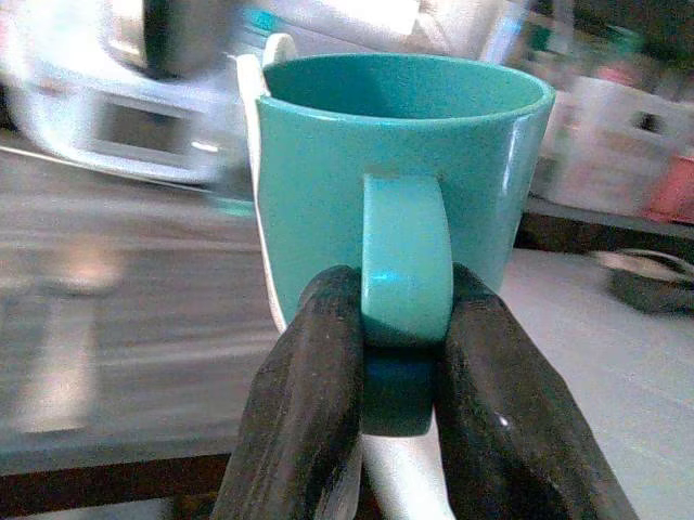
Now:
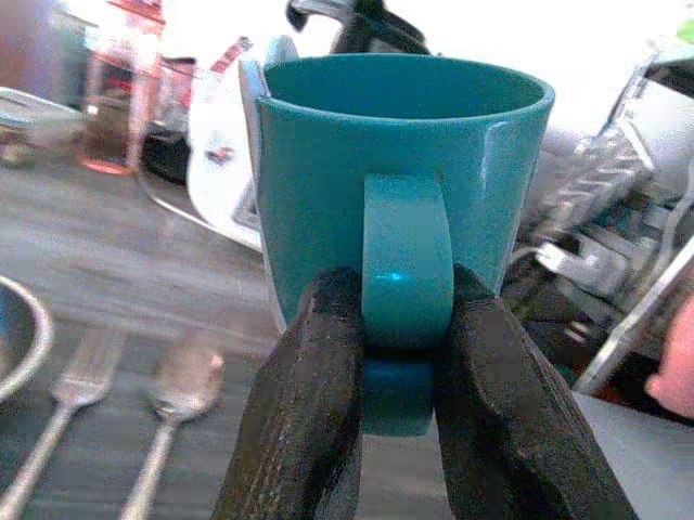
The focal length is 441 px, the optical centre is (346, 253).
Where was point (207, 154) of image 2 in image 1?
[37, 88]
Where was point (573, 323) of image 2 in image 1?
hidden
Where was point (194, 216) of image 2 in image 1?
[41, 153]
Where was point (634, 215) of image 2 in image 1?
hidden
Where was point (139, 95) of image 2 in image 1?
out of view
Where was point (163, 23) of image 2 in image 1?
out of view
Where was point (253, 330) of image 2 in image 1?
[131, 234]
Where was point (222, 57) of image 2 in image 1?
out of view
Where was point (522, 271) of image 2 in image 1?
hidden
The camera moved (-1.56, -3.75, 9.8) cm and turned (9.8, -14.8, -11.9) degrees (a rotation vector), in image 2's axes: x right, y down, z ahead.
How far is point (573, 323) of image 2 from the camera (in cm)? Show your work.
Same point in image 1: hidden, so can't triangulate
Depth ≈ 53.8 cm
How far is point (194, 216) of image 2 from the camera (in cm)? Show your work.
Same point in image 1: (41, 153)
Lens distortion: small
Corrected for the turn = (41, 153) rotated by (-9.8, 14.8, 11.9) degrees = (207, 196)
Disparity in y = 196 − 216 = -20 px
Pixels from centre = 196 − 253 = -57 px
Depth = (focal length × move down − pixels from centre × move ahead) / disparity = (441 × (-3.75) − (-57) × 9.8) / (-20) = (-1653.75 − (-558.6)) / (-20) = -1095.15 / (-20) = 54.8 cm
